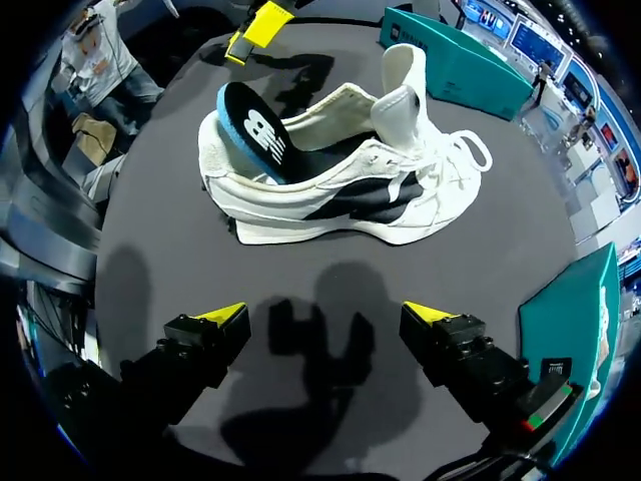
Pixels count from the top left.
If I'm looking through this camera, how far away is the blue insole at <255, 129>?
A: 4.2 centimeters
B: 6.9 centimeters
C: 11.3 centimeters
C
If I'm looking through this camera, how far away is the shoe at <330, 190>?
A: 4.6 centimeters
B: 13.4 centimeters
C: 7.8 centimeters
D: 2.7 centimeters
B
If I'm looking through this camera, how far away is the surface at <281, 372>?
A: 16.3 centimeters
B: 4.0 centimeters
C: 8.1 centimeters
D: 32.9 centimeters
A
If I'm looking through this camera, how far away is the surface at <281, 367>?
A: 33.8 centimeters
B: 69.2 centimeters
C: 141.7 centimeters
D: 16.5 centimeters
D
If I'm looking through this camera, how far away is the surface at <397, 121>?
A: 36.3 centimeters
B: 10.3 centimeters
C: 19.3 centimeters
B
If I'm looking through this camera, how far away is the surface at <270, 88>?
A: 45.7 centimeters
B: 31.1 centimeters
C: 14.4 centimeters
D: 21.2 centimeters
B
